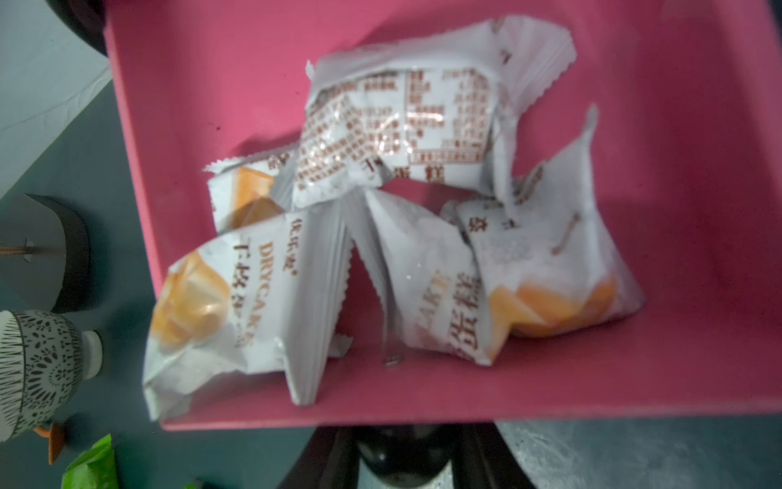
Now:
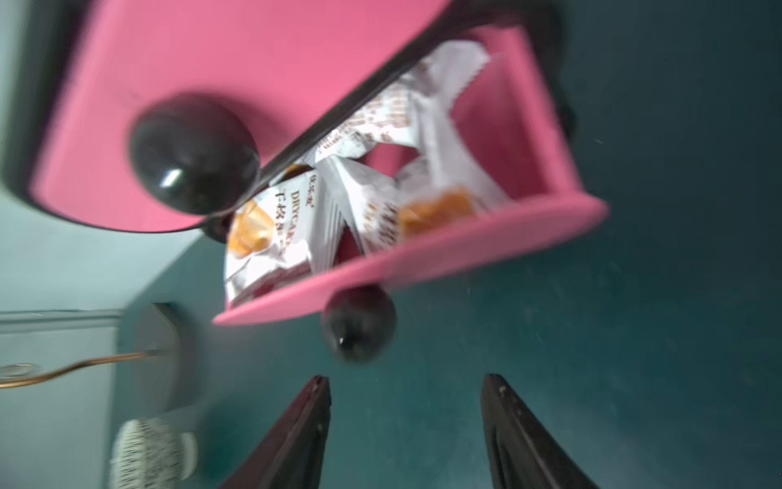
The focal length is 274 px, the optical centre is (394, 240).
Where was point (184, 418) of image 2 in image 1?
[84, 319]
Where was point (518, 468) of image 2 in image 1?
on the gripper
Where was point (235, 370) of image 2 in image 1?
hidden
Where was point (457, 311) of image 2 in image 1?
hidden
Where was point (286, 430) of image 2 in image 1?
on the gripper
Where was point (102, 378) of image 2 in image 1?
out of view
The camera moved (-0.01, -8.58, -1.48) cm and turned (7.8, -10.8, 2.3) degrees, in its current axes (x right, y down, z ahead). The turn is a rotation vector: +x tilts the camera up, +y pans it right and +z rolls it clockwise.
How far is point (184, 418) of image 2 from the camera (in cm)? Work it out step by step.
Same point in image 1: (84, 319)
Lens distortion: small, but non-square pixels can throw off triangulation
Estimated depth: about 38.5 cm
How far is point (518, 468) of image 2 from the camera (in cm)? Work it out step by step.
Same point in image 1: it moves with the camera, so can't triangulate
Estimated depth: about 6.0 cm
